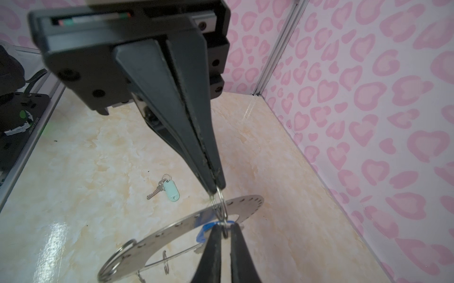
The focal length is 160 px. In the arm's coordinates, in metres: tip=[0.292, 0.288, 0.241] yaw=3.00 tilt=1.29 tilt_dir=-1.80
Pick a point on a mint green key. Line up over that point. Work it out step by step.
Mint green key: at (169, 186)
Where the gripper would land: (226, 232)
Gap right in the picture: about -0.057 m
Gap up in the picture: about 0.153 m
Picture right, in the arm's axes = (cos(yaw), sin(yaw)) = (cos(3.00), sin(3.00)) = (-0.990, 0.141)
Picture up, in the arm's axes = (-sin(yaw), cos(yaw)) = (-0.141, -0.990)
Move = gap right * picture right + gap up * picture up = -0.057 * (-0.990, 0.141) + 0.153 * (-0.141, -0.990) = (0.035, -0.160) m
Target = tip + move = (0.292, 0.288) + (0.035, -0.160) = (0.327, 0.128) m
Length of the move = sqrt(0.035^2 + (-0.160)^2) = 0.164 m
Lined up to begin with (within 0.02 m)? 0.164 >= 0.02, so no
